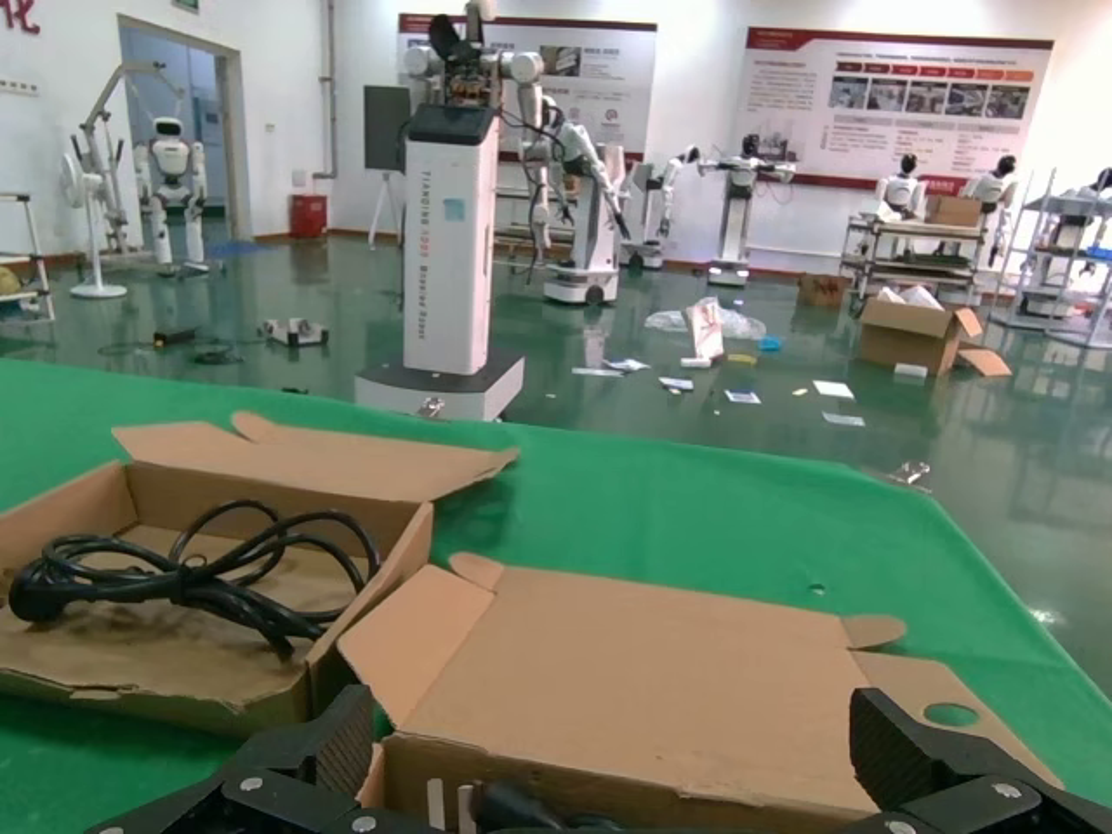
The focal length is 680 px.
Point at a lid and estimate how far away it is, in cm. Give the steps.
Pixel: (325, 461)
Opposite edges: (119, 429), (480, 480)
Apparent size = √((480 − 119)² + (480 − 429)²) = 365 px
Real size ≈ 30.8 cm
Distance from the camera = focal length × real size ÷ apparent size = 680 × 30.8 ÷ 365 = 57.4 cm
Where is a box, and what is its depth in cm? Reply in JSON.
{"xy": [164, 661], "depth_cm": 38.8}
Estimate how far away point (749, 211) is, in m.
6.477
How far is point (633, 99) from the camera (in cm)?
639.3
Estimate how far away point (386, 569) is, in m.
0.403
